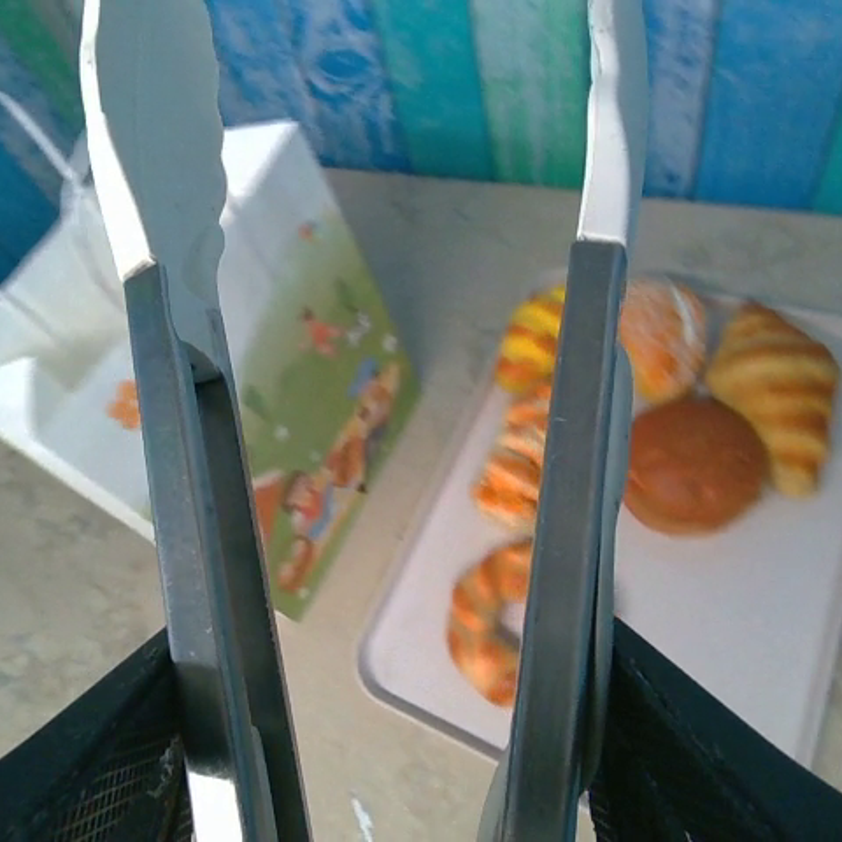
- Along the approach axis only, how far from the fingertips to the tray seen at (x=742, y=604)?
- about 0.258 m
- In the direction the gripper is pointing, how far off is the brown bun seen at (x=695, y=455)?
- about 0.308 m
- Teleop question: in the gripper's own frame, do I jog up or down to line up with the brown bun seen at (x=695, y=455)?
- down
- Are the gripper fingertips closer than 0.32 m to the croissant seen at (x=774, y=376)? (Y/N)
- N
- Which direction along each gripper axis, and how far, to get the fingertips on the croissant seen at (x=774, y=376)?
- right: 0.253 m, down: 0.112 m, forward: 0.347 m
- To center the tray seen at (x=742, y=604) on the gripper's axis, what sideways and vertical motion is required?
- right: 0.220 m, down: 0.229 m
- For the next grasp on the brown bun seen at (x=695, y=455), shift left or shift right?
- right
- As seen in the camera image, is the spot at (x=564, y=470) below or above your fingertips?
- above
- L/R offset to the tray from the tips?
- right: 0.220 m
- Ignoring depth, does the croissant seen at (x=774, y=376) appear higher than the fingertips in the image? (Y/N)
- Y
